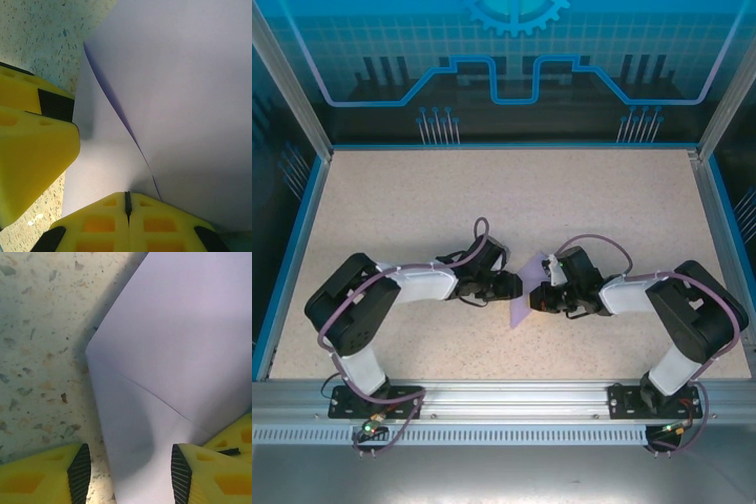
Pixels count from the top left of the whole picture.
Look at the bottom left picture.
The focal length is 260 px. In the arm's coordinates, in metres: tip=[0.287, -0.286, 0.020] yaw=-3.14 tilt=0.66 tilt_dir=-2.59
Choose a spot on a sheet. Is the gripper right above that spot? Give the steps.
Sheet: at (213, 320)
Where the gripper would land: (117, 446)
Gap right in the image ≈ 0.049 m
Gap up in the image ≈ 0.048 m
Image right, in the arm's axes = (cos(yaw), sin(yaw)) = (cos(-3.14), sin(-3.14)) = (-1.000, -0.002)
Image up, in the arm's axes = (-sin(yaw), cos(yaw)) = (0.002, -1.000)
Move = gap right * image right + gap up * image up = 0.049 * (-1.000, -0.002) + 0.048 * (0.002, -1.000) = (-0.049, -0.048) m
Target = tip + move = (0.287, -0.286) + (-0.049, -0.048) = (0.238, -0.334) m
Distance to move = sqrt((-0.049)^2 + (-0.048)^2) = 0.069 m
Lined up (within 0.02 m)? 0.069 >= 0.02, so no
